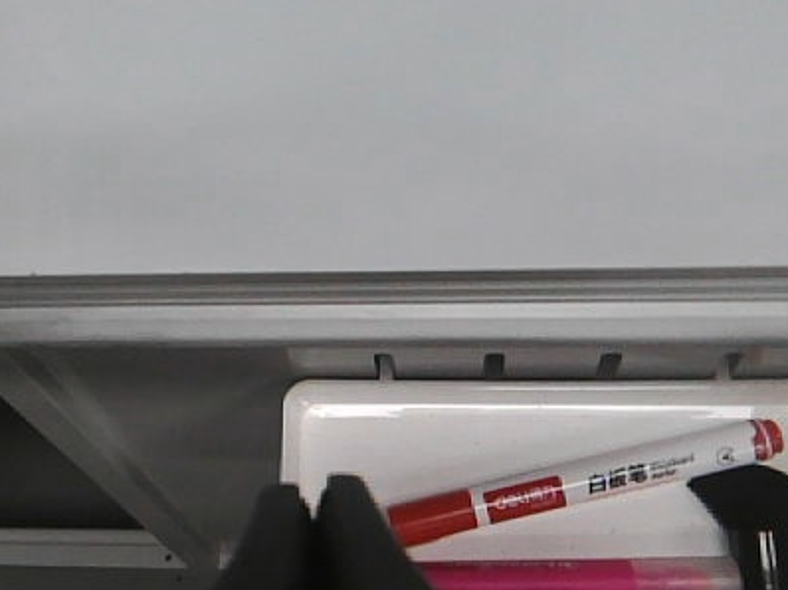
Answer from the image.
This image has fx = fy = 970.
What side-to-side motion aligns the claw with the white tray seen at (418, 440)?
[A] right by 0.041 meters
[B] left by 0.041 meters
A
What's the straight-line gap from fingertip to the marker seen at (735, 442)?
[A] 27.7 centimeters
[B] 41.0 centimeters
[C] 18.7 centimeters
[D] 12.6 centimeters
A
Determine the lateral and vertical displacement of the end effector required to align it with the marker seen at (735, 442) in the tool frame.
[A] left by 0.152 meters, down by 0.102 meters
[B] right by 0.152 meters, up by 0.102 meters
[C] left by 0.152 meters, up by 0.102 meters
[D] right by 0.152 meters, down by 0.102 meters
D
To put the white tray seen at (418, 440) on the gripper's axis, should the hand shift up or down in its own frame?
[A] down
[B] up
A
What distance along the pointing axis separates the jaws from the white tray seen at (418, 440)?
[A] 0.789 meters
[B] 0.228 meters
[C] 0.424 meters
B
